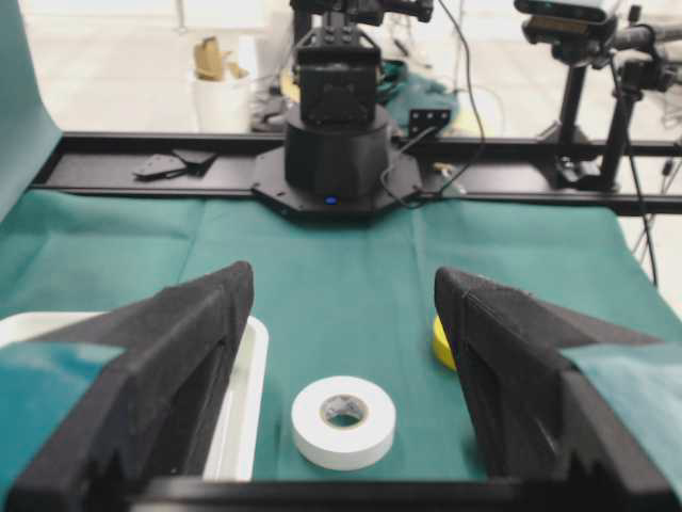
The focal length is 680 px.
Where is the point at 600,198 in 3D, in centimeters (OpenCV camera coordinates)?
(33.0, -6.4, 82.6)

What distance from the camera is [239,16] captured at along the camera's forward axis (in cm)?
377.1

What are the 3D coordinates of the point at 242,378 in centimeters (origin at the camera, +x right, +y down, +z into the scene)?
(-6.8, 9.7, 52.2)

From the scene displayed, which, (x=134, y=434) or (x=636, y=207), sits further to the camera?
(x=636, y=207)

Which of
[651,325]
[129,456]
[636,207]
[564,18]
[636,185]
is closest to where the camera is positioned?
[129,456]

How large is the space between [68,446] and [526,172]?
874 mm

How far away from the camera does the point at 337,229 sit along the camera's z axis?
2.536 feet

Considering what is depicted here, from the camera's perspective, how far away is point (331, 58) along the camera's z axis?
74.7cm

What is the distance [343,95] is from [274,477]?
0.448 meters

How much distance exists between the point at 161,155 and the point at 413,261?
0.403 m

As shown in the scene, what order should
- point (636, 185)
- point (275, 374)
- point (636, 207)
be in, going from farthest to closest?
point (636, 207), point (636, 185), point (275, 374)

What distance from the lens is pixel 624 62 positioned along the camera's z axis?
811mm

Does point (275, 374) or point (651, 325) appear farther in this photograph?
point (651, 325)

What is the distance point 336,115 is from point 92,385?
2.321ft

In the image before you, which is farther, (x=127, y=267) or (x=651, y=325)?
(x=127, y=267)

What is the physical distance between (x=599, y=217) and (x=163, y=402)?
776 millimetres

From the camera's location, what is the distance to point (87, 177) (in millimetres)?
869

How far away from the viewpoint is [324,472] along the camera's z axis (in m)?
0.475

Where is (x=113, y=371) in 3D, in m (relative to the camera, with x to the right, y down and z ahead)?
(-0.030, 0.017, 0.095)

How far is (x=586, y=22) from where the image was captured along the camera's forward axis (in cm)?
67.7

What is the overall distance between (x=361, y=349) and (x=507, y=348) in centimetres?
48.5

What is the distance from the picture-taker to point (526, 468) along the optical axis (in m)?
0.121

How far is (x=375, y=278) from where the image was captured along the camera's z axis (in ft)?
2.250
